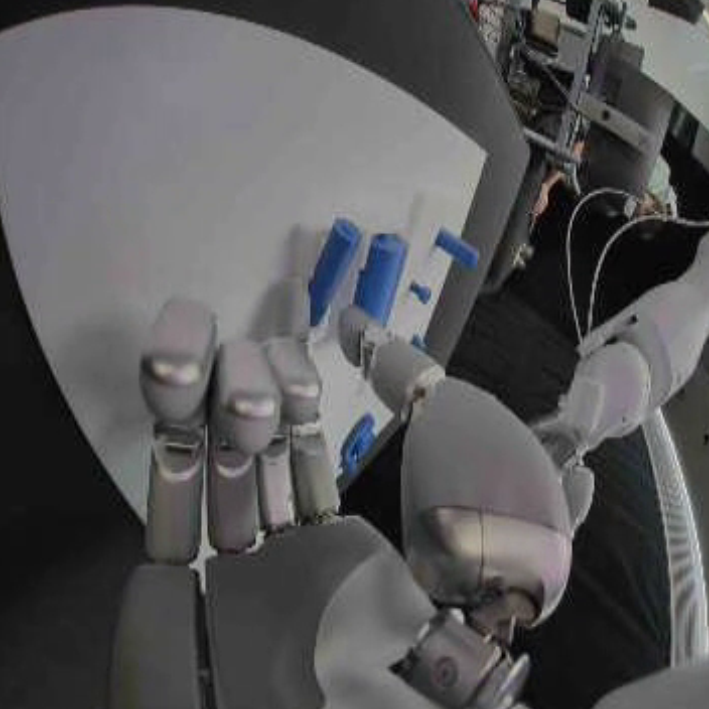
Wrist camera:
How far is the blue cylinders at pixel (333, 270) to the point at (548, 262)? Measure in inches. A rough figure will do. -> 126 inches.
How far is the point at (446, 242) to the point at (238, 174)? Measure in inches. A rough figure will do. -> 8 inches.
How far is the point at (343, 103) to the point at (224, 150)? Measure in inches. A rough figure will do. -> 2 inches.
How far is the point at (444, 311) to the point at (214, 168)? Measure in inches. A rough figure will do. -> 16 inches.
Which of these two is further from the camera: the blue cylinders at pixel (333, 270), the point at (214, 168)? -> The blue cylinders at pixel (333, 270).
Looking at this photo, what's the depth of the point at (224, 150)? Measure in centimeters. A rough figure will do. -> 8 centimeters.
